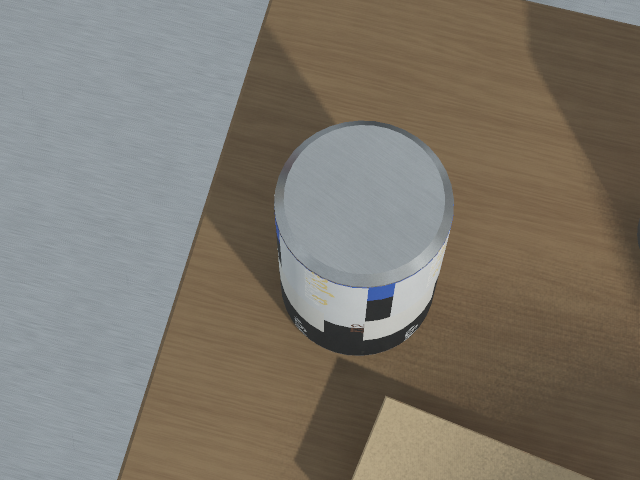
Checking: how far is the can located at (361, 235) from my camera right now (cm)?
54.3 centimeters

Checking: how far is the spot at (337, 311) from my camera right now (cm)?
57.5 centimeters

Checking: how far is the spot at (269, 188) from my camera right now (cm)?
66.9 centimeters

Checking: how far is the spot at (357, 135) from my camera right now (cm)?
55.8 centimeters

